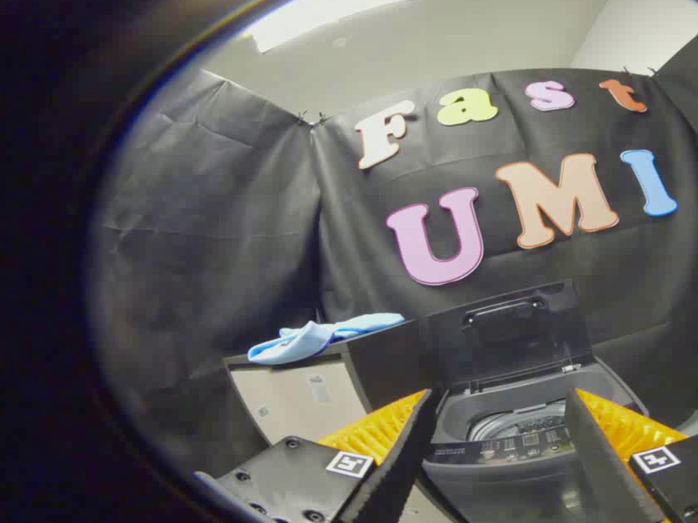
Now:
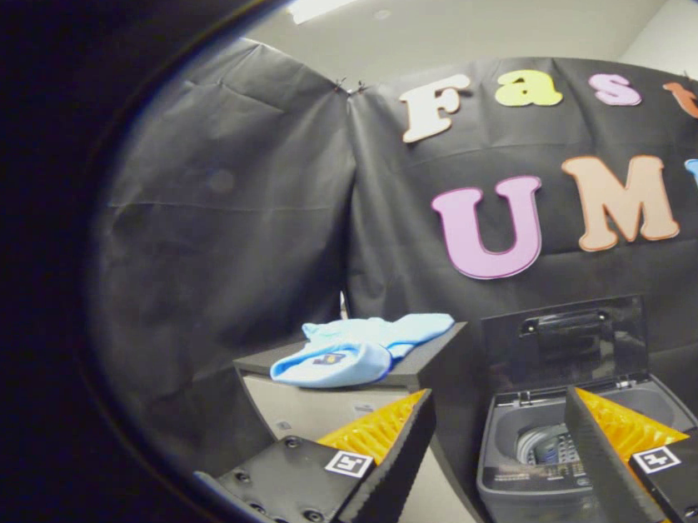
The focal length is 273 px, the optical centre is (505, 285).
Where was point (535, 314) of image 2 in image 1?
[474, 307]
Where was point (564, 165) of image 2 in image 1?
[497, 173]
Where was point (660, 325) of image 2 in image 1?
[612, 312]
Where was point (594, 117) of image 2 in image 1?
[528, 124]
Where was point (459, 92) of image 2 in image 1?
[405, 117]
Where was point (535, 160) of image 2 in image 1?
[473, 172]
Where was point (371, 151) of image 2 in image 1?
[333, 179]
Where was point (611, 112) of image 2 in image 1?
[545, 117]
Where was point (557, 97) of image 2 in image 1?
[493, 110]
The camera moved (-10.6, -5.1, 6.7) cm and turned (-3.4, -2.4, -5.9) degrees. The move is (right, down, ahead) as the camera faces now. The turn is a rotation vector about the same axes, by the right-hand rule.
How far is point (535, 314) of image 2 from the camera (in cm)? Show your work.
In image 1: (474, 307)
Lens distortion: small
With the camera's turn undone = (474, 307) rotated by (3.4, 2.4, 5.9) degrees = (484, 288)
Disparity in x = 484 − 535 = -51 px
Pixels from centre = 484 − 505 = -21 px
Depth = (focal length × move right − pixels from centre × move ahead) / disparity = (273 × (-10.6) − (-21) × 6.7) / (-51) = (-2893.8 − (-140.7)) / (-51) = -2753.1 / (-51) = 54.0 cm
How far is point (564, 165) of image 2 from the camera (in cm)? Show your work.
In image 1: (497, 173)
Lens distortion: too large to triangulate
Depth by eye ≈ 65.9 cm
